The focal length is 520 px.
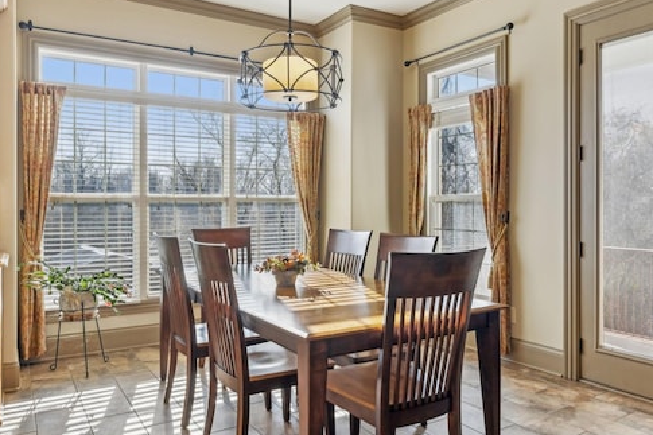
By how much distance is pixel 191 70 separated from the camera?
4551 millimetres

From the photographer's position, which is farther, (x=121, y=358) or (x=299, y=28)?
(x=299, y=28)

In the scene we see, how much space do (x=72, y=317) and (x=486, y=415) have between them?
296 cm

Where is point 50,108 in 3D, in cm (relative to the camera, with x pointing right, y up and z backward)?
(-204, 81, -379)

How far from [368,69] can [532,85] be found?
1529 millimetres

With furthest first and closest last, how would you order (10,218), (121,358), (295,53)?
(121,358) → (10,218) → (295,53)

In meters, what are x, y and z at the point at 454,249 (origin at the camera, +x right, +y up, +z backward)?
(1.10, -0.28, -4.55)

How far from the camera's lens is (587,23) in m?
3.50

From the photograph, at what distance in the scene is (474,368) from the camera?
12.8 ft

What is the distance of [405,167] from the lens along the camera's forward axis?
16.4ft

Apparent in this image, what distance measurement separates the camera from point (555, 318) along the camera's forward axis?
375 cm

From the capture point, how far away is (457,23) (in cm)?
446

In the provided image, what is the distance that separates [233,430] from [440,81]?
3.41 metres

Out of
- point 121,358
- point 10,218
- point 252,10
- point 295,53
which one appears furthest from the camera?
point 252,10

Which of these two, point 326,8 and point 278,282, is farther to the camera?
point 326,8

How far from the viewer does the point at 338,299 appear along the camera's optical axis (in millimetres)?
2609

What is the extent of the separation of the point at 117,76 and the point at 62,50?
44 centimetres

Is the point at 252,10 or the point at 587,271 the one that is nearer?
the point at 587,271

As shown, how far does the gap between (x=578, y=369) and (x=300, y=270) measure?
2066 millimetres

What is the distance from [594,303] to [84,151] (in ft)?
12.8

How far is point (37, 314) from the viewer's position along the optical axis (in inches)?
147

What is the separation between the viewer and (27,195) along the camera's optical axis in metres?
3.73

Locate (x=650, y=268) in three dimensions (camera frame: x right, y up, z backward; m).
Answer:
(1.96, -0.31, -3.23)
